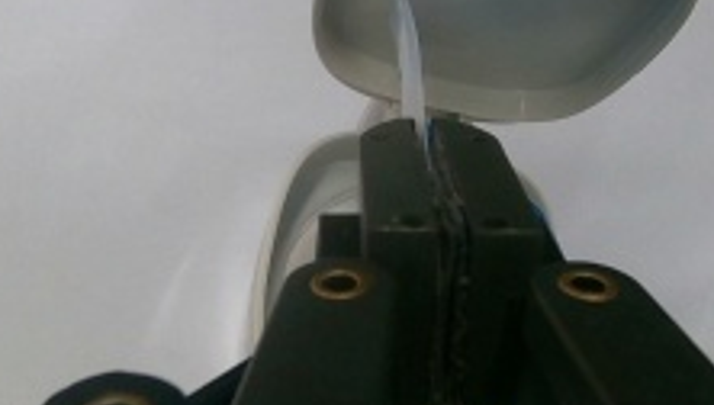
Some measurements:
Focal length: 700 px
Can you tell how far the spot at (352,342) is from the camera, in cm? 7.0 centimetres
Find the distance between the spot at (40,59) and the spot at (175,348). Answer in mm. 127 millimetres
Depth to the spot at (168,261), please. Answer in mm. 263 millimetres
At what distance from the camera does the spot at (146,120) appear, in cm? 27.8 centimetres
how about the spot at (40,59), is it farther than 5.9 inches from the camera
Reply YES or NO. YES
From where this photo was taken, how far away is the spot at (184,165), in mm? 275 millimetres
